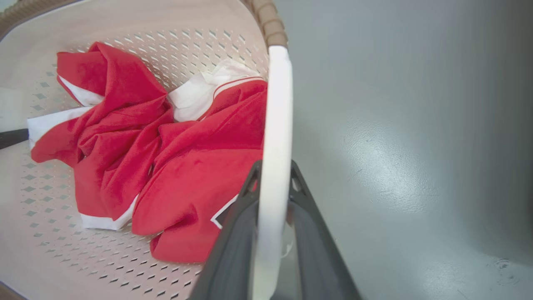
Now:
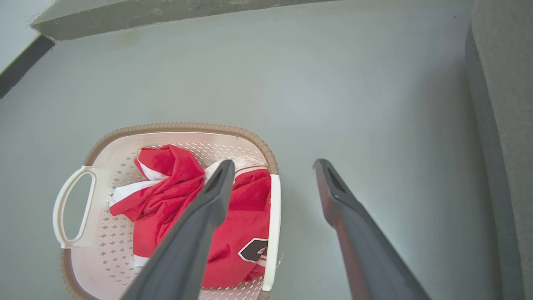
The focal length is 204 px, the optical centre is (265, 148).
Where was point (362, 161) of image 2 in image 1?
[409, 48]
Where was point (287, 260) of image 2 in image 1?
[325, 145]
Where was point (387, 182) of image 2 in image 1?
[433, 70]
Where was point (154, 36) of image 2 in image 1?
out of view
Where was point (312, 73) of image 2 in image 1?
out of view
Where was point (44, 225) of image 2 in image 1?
hidden
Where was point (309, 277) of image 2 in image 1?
[345, 158]
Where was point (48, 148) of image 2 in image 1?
hidden
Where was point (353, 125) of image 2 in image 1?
[404, 9]
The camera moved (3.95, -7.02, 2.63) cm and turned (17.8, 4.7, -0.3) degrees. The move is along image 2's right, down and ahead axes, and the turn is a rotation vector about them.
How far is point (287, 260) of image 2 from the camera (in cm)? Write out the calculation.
Match in image 1: (325, 145)
Lens distortion: small
Corrected for the turn = (325, 145) rotated by (-17.8, -4.7, 0.3) degrees = (309, 210)
Parallax in y = 210 - 260 = -50 px
Pixels from centre = 210 - 148 = 62 px
Depth = (focal length × move down - pixels from centre × move ahead) / parallax = (204 × (-7.02) - 62 × 2.63) / (-50) = (-1432.08 - 163.06) / (-50) = -1595.14 / (-50) = 31.9 cm
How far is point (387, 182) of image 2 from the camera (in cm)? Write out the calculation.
Match in image 1: (433, 70)
Lens distortion: too large to triangulate
Estimated depth ≈ 31.0 cm
